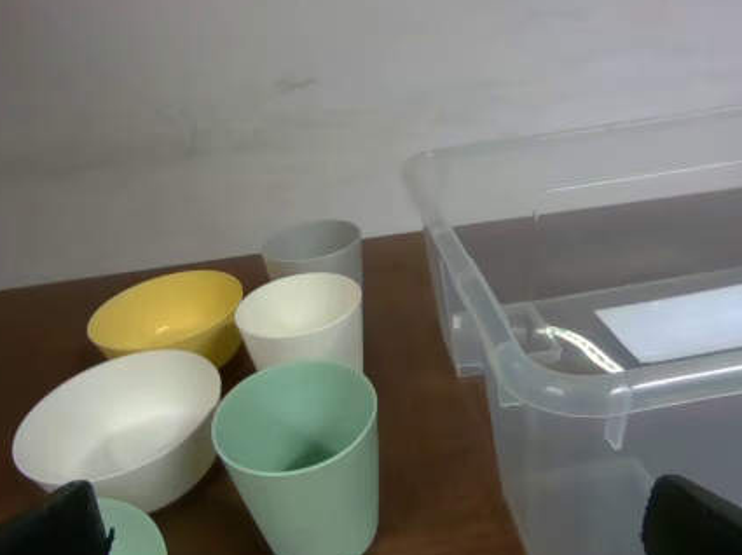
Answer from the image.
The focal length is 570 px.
Q1. In the direction the gripper is pointing, how far off is the green cup located at x=295, y=437? Measure in centimetres.
A1. 16.7 centimeters.

Q2. From this vantage point, how far off is the container located at x=711, y=239? Measure in centimetres.
A2. 44.3 centimeters.

Q3. The green cup located at x=295, y=437, left or right of the fingertips, and how much? Measure in centimetres.
A3. 4.5 centimeters left.

Q4. Relative to the gripper, how far over to the left or right is the container located at x=711, y=239? Measure in centimetres.
A4. 25.9 centimeters right.

